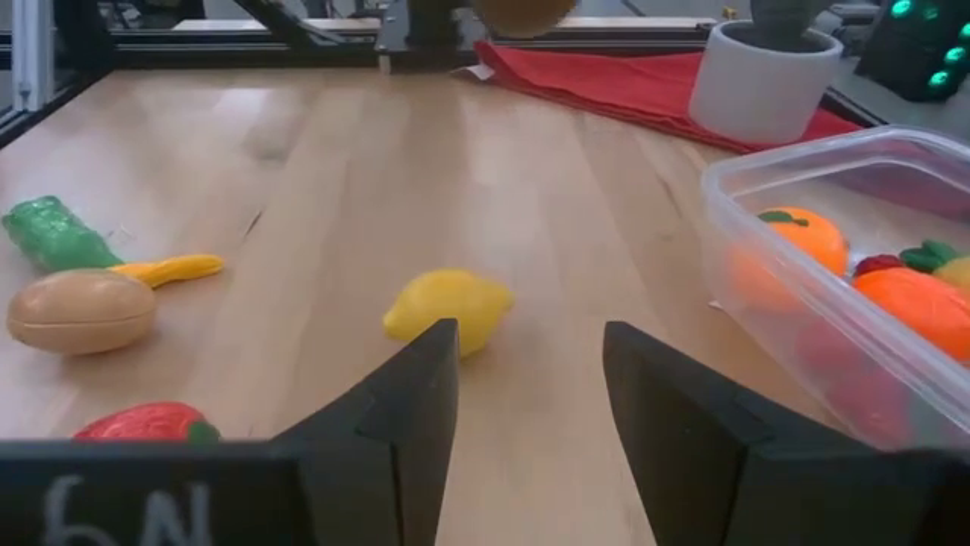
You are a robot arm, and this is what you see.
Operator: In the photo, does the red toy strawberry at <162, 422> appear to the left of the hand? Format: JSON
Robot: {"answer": true}
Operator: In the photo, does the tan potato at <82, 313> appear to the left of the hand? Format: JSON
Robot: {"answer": true}
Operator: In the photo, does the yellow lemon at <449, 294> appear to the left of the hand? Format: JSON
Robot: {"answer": true}
